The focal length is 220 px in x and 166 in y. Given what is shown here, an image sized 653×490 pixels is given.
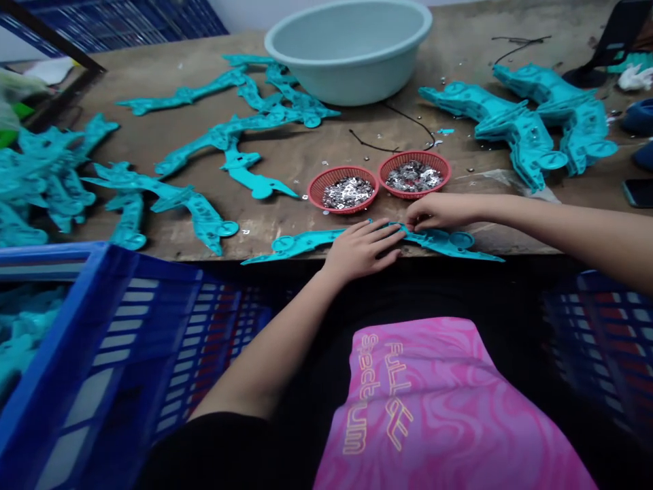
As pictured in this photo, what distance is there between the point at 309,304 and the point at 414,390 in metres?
0.19

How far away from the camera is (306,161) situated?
540 millimetres

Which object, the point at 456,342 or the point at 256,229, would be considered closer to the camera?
the point at 456,342

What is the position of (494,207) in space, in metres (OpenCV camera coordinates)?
(0.201, -0.061, 0.222)

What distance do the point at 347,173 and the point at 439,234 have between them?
0.26 metres

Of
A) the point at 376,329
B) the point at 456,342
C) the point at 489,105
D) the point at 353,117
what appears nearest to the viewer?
the point at 456,342

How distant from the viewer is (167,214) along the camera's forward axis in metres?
0.60

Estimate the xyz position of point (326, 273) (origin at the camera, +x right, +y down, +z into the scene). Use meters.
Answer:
(0.004, 0.058, 0.361)

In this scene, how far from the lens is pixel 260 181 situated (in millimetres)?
531

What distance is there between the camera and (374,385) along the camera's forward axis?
23.5cm

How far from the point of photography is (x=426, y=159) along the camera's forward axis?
40.8 centimetres

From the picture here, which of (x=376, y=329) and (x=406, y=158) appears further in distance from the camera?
(x=406, y=158)

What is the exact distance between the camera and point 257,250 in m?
0.48

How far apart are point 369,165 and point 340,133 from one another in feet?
0.52

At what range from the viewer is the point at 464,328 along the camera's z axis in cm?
26.1

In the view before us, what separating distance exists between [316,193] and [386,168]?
16.2 cm

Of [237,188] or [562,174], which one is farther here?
[237,188]

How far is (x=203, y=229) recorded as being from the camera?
0.52 meters

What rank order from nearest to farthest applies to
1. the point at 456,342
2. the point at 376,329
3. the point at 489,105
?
the point at 456,342
the point at 376,329
the point at 489,105

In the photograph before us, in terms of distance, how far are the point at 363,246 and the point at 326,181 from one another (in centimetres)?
22.6

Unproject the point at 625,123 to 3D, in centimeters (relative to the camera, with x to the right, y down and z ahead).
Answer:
(58.8, -32.8, 29.4)

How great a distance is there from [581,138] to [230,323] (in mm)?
891

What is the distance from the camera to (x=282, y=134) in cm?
60.2
